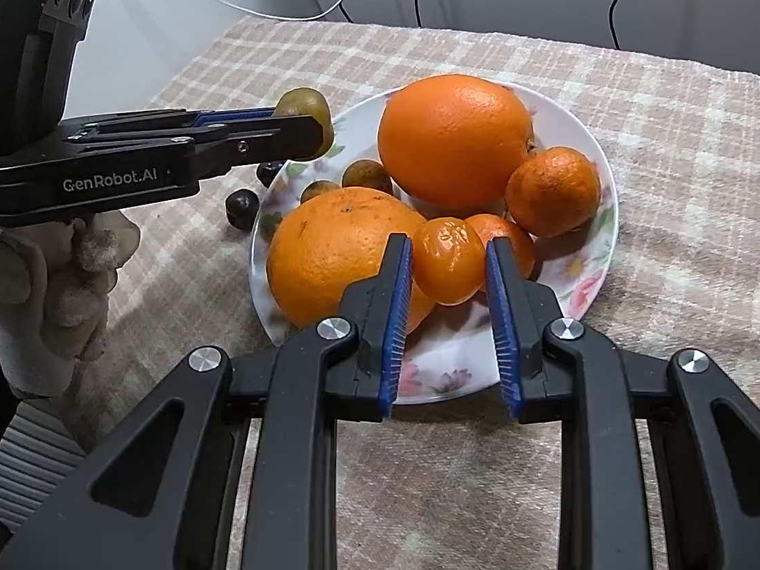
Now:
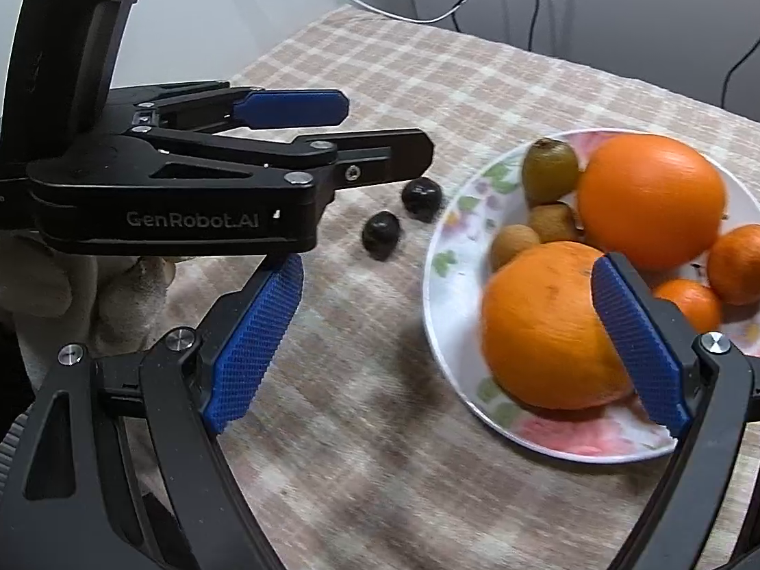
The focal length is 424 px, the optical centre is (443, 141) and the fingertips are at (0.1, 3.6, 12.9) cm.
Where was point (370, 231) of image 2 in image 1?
[229, 207]
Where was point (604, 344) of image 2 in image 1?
[346, 272]
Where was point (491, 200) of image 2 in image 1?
[317, 164]
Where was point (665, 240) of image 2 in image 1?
[451, 175]
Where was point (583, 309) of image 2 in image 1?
[326, 241]
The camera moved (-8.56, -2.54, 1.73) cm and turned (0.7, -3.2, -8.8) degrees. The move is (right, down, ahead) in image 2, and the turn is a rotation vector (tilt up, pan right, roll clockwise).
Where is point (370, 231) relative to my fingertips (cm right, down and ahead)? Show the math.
Same point in image 1: (229, 207)
Lens distortion: too large to triangulate
Depth by eye ≈ 23.0 cm
Right of the camera ≈ -4.1 cm
Down from the camera ≈ 5.0 cm
From the fingertips = (right, down, depth) − fingertips = (-4.1, 5.0, 23.0) − (0.1, 3.6, 12.9) = (-4.2, 1.4, 10.1) cm
Would closing now pinch that exact spot? no
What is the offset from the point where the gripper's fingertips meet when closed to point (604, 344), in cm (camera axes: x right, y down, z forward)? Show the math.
Same point in image 1: (346, 272)
Lens distortion: too large to triangulate
Depth by eye ≈ 12.1 cm
Right of the camera ≈ 5.3 cm
Down from the camera ≈ 6.7 cm
From the fingertips = (right, down, depth) − fingertips = (5.3, 6.7, 12.1) − (0.1, 3.6, 12.9) = (5.2, 3.1, -0.8) cm
Would closing now pinch that exact spot? no
